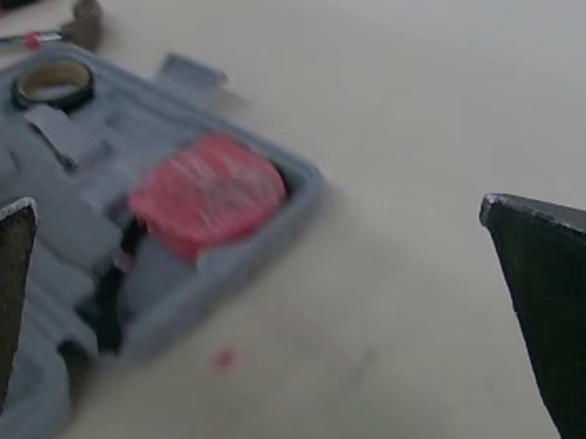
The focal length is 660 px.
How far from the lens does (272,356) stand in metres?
0.230

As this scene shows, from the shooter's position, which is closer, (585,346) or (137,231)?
(585,346)

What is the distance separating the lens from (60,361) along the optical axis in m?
0.208

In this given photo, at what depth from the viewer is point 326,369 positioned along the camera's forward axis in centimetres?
22.6

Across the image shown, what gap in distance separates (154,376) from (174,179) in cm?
8.7

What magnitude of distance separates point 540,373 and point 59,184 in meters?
0.250

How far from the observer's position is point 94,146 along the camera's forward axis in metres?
0.310

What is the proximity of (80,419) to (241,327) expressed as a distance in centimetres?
6.4

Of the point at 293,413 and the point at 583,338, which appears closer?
the point at 583,338

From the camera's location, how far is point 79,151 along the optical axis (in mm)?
306

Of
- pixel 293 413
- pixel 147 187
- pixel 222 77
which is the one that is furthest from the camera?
pixel 222 77

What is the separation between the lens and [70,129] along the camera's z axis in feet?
1.041

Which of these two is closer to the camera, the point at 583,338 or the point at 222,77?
the point at 583,338

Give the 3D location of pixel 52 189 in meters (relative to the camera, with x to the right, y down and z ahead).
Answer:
(-0.112, -0.014, 0.295)

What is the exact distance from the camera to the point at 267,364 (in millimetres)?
228

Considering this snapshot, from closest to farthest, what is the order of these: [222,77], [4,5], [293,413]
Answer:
[293,413], [222,77], [4,5]

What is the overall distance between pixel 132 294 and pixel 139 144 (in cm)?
9.9

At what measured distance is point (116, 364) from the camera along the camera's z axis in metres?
0.213

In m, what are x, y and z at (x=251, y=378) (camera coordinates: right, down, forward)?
(-0.015, 0.053, 0.223)

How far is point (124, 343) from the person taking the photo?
8.36 inches

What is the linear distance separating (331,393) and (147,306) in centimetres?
7.0

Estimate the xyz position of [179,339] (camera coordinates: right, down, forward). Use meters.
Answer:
(-0.041, 0.043, 0.234)

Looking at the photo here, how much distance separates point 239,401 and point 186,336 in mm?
33
